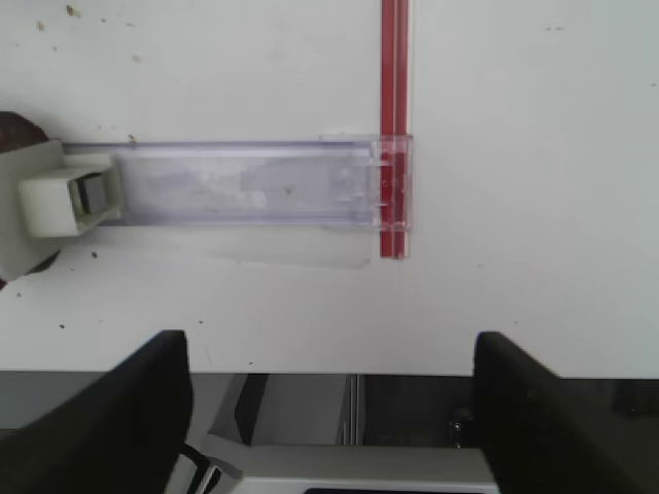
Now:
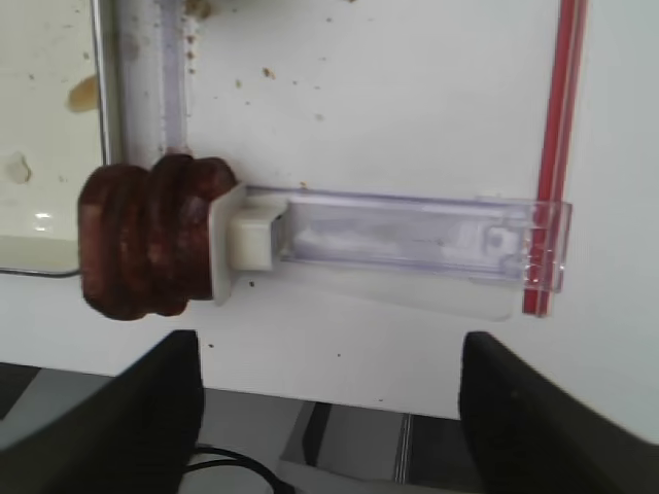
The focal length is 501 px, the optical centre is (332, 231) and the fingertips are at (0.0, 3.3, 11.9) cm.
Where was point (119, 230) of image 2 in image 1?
out of view
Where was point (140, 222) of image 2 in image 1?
out of view
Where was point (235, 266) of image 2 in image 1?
[32, 234]
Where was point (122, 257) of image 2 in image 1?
out of view
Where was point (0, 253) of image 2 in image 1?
out of view
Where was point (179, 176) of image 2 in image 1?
out of view
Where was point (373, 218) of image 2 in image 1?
[213, 169]
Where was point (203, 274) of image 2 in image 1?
out of view
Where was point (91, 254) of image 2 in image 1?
out of view
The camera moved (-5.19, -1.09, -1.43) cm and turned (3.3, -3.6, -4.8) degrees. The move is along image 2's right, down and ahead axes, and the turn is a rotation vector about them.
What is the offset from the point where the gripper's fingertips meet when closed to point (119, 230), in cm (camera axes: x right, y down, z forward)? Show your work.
Match in image 1: out of view, so can't triangulate
Depth ≈ 17.4 cm
Right of the camera = (x − centre x) × depth / focal length = (119 − 332) × 17.4 / 501 = -7.4 cm
Down from the camera = (y − centre y) × depth / focal length = (230 − 231) × 17.4 / 501 = 0.0 cm
Offset = (right, down, depth) − fingertips = (-7.4, 0.0, 17.4) − (0.0, 3.3, 11.9) = (-7.4, -3.3, 5.5) cm
Between the fingers? no
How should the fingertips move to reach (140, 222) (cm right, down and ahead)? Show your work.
Match in image 1: out of view, so can't triangulate
Depth ≈ 17.5 cm
Right of the camera = (x − centre x) × depth / focal length = (140 − 332) × 17.5 / 501 = -6.7 cm
Down from the camera = (y − centre y) × depth / focal length = (222 − 231) × 17.5 / 501 = -0.3 cm
Offset = (right, down, depth) − fingertips = (-6.7, -0.3, 17.5) − (0.0, 3.3, 11.9) = (-6.7, -3.6, 5.6) cm
Between the fingers? no
